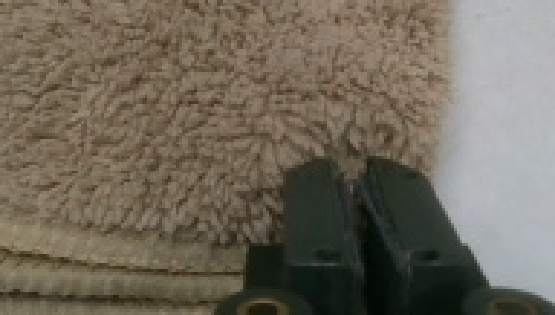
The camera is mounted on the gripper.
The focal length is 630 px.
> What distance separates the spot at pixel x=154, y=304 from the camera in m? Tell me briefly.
Maybe 0.093m.
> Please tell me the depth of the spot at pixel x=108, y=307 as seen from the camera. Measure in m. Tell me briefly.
Roughly 0.092m from the viewpoint.
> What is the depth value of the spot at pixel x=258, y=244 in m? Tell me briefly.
0.087m from the camera.
